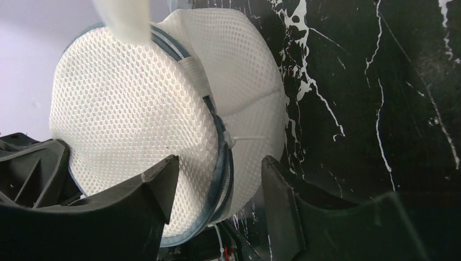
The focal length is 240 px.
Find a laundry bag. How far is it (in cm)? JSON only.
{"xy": [181, 95], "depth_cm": 13.0}
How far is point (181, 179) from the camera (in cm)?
14.8
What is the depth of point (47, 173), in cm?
20.9
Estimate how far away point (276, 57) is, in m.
0.198
